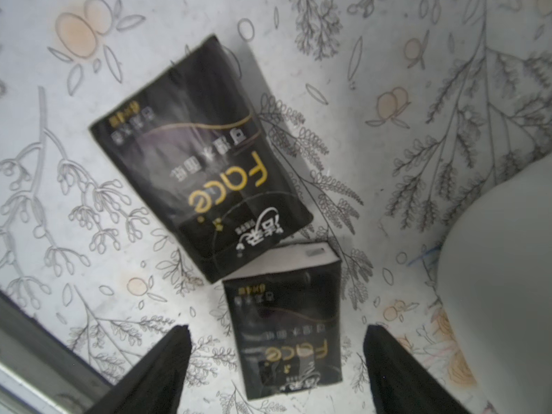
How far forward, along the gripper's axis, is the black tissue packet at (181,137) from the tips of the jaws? The black tissue packet at (181,137) is 0.7 cm ahead.
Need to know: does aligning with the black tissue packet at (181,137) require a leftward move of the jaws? yes
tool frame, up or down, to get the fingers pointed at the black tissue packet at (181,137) In the end effector's frame, pointing straight at the black tissue packet at (181,137) requires the gripper to move up.
